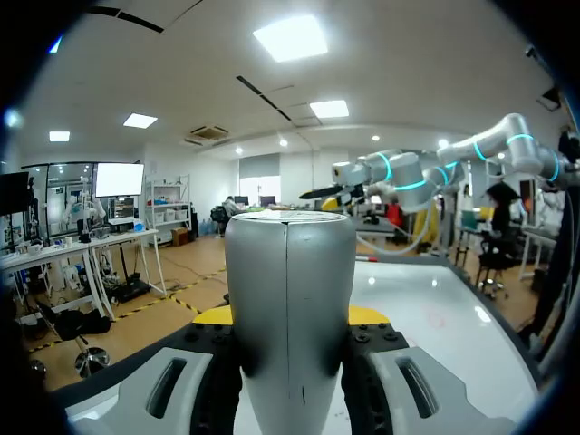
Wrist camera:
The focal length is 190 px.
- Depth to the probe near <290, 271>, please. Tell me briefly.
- It's about 6.2 cm away.
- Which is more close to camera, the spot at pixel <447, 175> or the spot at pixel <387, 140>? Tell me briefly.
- Pretty sure it's the spot at pixel <447, 175>.
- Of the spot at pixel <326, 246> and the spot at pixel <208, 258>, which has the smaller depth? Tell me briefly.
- It's the spot at pixel <326, 246>.
